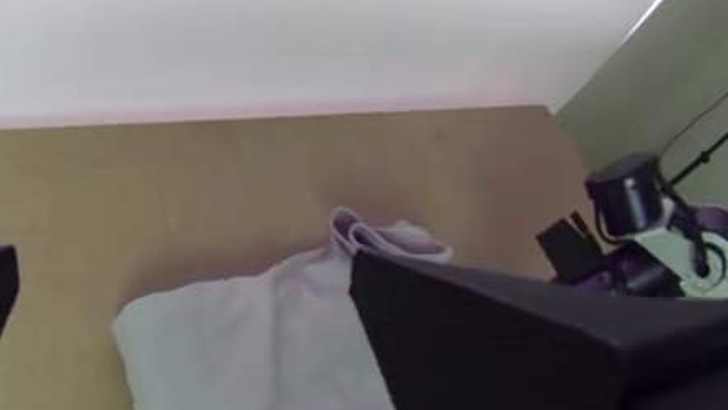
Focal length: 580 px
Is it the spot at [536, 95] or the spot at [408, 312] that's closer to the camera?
spot at [408, 312]

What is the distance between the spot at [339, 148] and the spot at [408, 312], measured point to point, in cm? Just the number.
52.7

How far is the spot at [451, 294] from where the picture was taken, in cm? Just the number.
8.3

